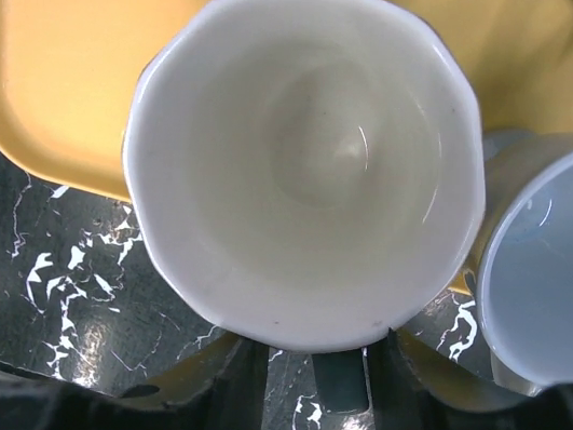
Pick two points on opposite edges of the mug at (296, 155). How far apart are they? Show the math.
True size ≈ 8.9 cm
Opposite edges: (166, 46), (448, 282)
Apparent size = √((448 − 166)² + (282 − 46)²) = 368 px
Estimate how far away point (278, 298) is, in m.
0.122
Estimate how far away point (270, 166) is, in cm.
15.3
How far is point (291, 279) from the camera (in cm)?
12.8
